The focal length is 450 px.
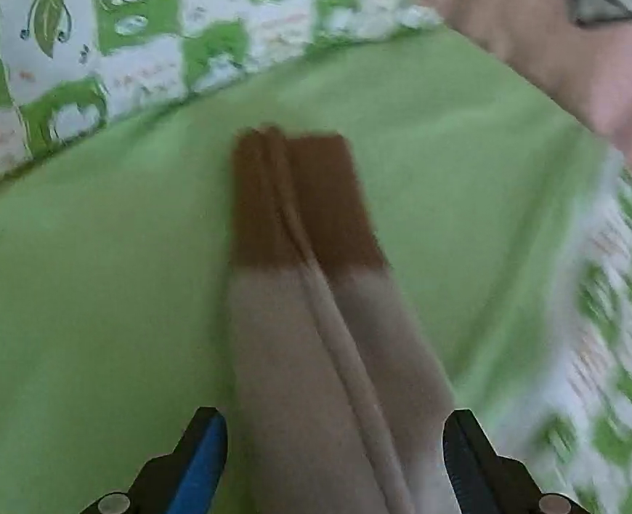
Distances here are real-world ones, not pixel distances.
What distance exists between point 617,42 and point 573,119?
64 millimetres

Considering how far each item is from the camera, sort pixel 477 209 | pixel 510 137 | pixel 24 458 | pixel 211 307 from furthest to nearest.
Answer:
pixel 510 137, pixel 477 209, pixel 211 307, pixel 24 458

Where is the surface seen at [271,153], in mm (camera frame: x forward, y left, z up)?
(175, 18, 41)

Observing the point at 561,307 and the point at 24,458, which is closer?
the point at 24,458

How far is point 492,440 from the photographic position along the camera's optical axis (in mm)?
149

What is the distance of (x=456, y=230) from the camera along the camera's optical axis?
7.46 inches

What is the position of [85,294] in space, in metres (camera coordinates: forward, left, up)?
(0.134, 0.076, -0.011)

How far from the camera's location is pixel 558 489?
144mm

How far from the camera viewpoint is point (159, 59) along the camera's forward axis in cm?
16.5

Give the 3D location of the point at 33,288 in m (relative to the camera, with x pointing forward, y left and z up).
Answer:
(0.128, 0.094, -0.008)

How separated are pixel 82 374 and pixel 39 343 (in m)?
0.018

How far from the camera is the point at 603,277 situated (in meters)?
0.203

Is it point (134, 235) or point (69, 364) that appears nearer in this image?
point (69, 364)

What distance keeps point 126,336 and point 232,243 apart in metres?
0.050

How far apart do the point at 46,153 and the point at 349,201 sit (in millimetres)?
123

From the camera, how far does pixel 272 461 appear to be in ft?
0.375

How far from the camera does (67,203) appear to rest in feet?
0.477

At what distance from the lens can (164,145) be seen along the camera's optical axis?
0.173m

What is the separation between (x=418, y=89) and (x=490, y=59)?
0.076 metres

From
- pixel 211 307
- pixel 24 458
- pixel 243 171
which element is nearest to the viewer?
pixel 24 458

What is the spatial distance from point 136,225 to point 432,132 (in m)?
0.148

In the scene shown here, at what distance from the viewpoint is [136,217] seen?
6.05 inches
